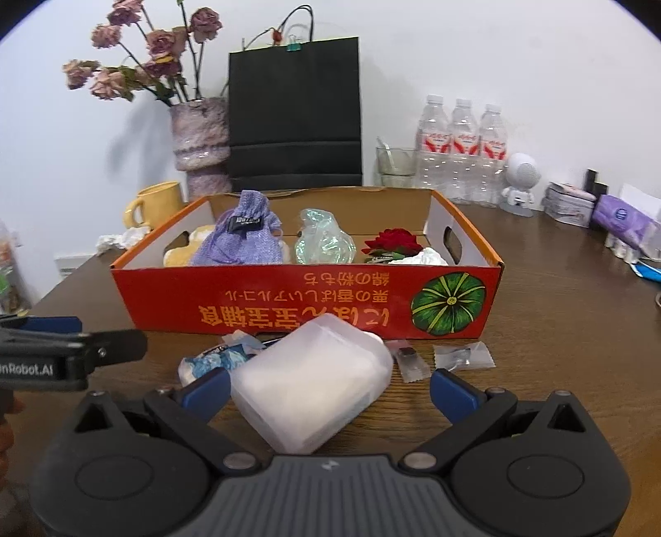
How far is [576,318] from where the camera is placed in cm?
25.6

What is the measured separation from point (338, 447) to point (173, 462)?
13.5 cm

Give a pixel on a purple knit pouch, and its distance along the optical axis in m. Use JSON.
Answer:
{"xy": [241, 244], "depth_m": 0.292}

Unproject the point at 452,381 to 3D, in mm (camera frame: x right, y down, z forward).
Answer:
(48, 33, 114)

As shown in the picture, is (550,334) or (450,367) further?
(550,334)

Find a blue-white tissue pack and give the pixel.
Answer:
(215,359)

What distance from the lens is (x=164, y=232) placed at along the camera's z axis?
0.31m

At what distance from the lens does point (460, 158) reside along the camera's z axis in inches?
21.00

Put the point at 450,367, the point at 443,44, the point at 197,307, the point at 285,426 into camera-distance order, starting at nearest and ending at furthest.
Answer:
the point at 285,426 → the point at 450,367 → the point at 197,307 → the point at 443,44

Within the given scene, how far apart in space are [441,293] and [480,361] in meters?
0.06

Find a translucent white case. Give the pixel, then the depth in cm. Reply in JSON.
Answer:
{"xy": [310, 384], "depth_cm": 16.4}

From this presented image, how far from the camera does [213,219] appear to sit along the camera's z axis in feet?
1.40

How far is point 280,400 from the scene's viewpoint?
0.512 feet

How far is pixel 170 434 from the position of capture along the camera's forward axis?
0.07m

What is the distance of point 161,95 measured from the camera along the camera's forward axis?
44.8 centimetres

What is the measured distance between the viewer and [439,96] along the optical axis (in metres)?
0.48

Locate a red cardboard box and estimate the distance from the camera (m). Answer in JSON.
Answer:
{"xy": [255, 301], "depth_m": 0.230}

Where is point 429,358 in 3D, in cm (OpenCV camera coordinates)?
(7.5, 4.6, 22.6)

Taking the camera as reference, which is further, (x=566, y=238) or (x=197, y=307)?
(x=566, y=238)

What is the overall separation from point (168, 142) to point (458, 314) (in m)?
0.77

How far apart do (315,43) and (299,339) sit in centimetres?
52.4
